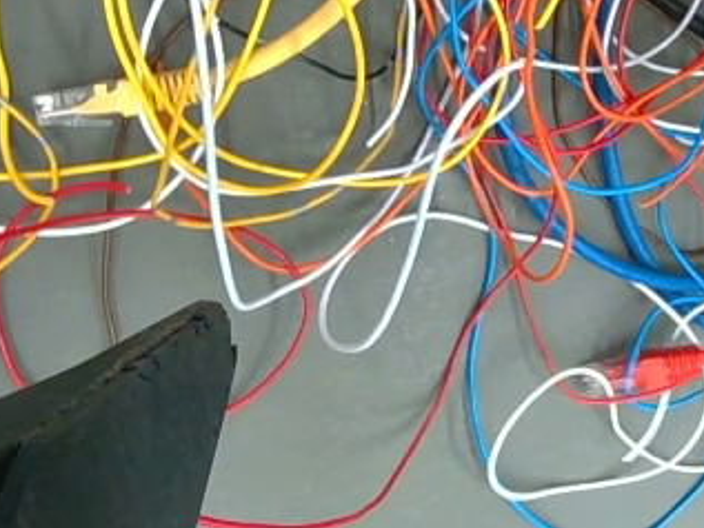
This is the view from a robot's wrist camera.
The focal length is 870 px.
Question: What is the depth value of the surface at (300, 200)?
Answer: 263 millimetres

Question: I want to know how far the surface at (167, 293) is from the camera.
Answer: 257 millimetres

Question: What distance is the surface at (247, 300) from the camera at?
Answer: 266 millimetres

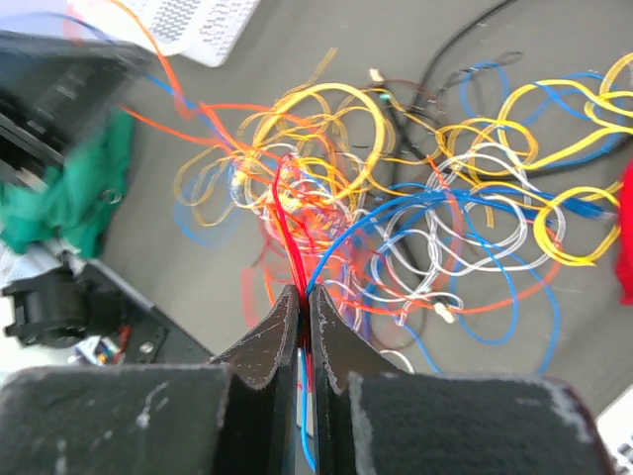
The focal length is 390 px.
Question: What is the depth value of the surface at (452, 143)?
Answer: 430 millimetres

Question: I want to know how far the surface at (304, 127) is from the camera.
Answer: 505 millimetres

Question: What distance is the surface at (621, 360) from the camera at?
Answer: 347 millimetres

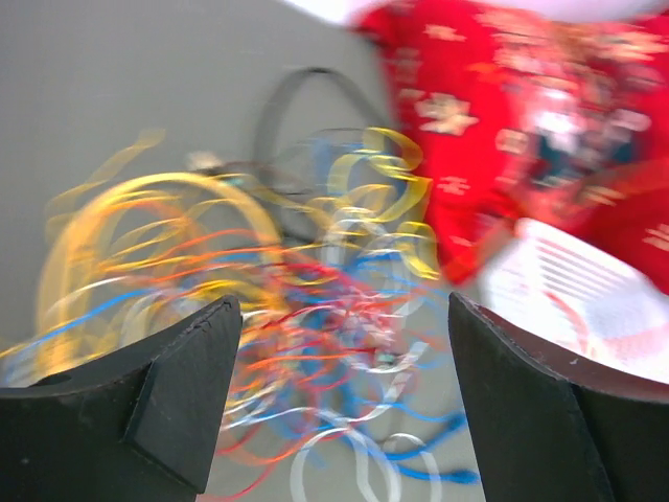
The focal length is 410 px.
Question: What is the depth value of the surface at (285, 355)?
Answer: 363 millimetres

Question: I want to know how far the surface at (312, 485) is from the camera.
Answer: 338 millimetres

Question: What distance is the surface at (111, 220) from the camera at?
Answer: 317 millimetres

